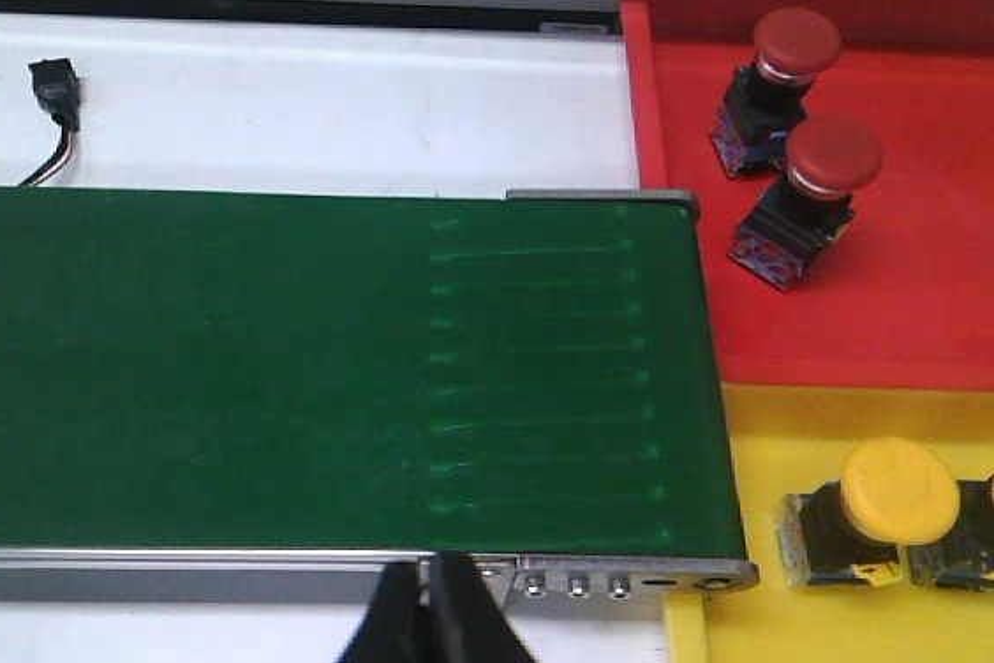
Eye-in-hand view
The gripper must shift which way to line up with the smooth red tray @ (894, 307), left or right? Right
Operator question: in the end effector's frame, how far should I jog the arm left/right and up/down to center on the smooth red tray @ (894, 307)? Right 8.4 inches / down 1.5 inches
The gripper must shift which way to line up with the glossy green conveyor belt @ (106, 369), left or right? Left
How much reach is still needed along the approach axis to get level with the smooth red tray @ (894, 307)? Approximately 11.8 inches
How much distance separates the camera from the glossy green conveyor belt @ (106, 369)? Approximately 12.4 inches
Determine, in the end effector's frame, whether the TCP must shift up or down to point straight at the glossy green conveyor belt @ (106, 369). Down
